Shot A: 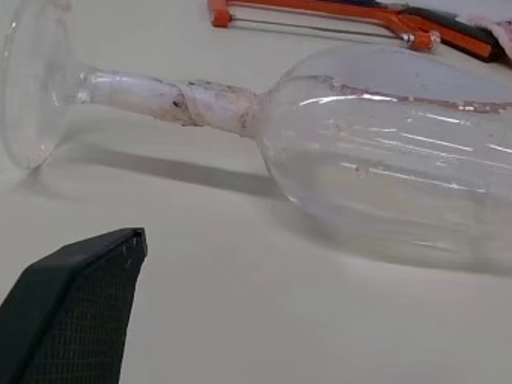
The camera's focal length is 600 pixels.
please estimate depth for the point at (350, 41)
18.1 inches
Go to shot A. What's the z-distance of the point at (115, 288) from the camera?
3.5 inches
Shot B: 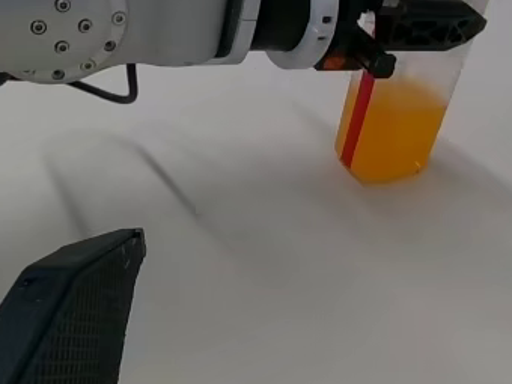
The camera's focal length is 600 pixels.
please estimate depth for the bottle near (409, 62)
12.6 inches
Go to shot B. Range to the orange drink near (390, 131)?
13.7 inches
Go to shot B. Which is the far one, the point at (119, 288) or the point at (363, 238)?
the point at (363, 238)
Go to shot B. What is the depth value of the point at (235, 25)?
10.4 inches
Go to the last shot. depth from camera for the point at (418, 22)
11.6 inches
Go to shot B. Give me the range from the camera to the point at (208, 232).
12.6 inches
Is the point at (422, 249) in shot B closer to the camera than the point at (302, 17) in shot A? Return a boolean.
true
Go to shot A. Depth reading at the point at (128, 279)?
3.7 inches
